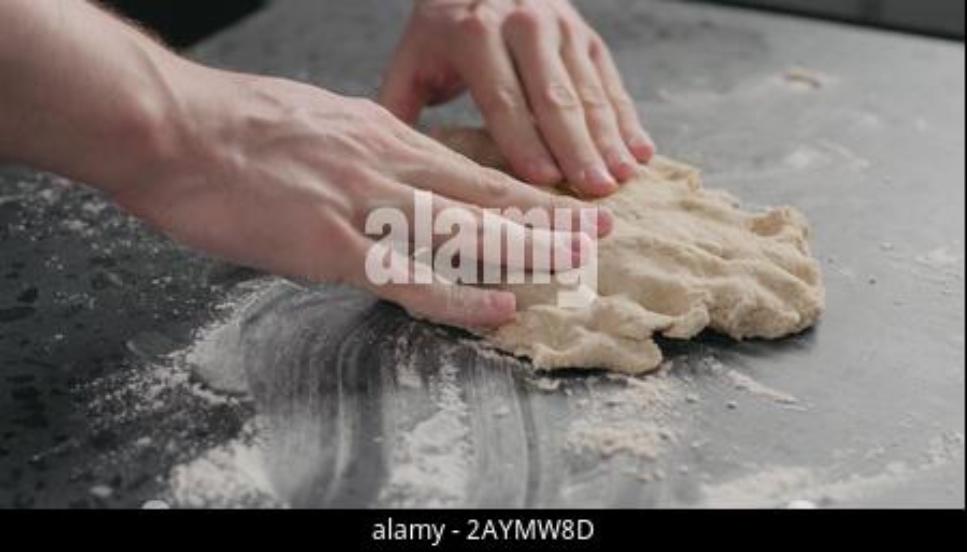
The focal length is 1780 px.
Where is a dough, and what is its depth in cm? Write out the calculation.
Pixel: (665, 276)
Edge pixels: (510, 288), (815, 263)
Size in pixels = √((815 - 510)² + (288 - 263)²) = 306 px
True size ≈ 12.5 cm
Distance from the camera = focal length · true size / size in pixels = 1780 · 12.5 / 306 = 72.7 cm
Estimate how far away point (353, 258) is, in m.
0.701
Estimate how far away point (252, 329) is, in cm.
71.7
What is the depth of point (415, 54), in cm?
85.2
